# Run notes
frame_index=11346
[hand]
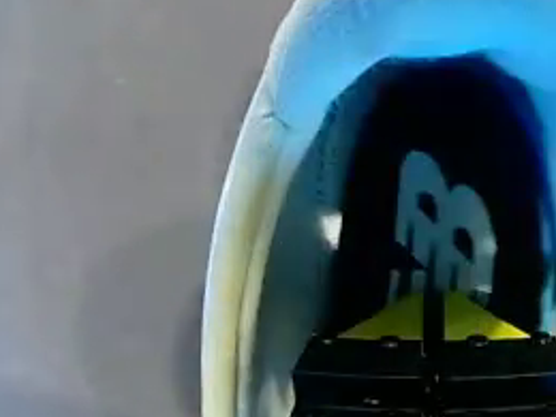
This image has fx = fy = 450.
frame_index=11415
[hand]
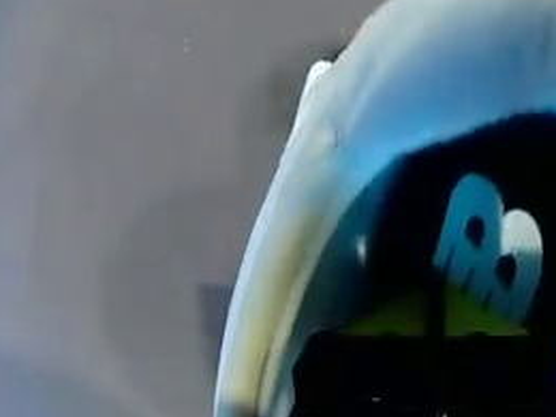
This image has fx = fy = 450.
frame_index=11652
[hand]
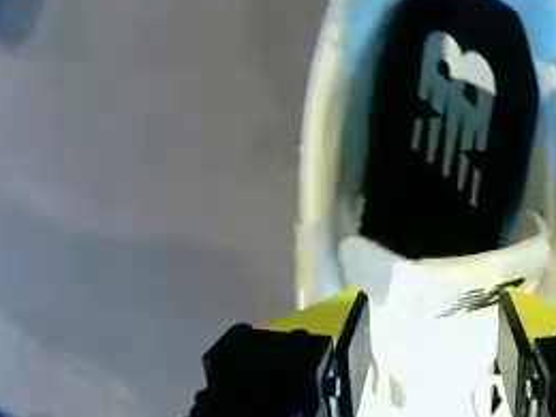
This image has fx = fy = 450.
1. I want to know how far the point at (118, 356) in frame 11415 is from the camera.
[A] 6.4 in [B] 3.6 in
[A] 6.4 in
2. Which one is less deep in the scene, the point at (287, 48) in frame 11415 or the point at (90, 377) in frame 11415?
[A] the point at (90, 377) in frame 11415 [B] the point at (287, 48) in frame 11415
[B] the point at (287, 48) in frame 11415
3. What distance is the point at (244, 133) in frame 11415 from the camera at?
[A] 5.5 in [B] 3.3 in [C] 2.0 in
[A] 5.5 in
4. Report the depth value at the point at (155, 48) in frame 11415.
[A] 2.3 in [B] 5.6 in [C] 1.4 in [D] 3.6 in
[B] 5.6 in
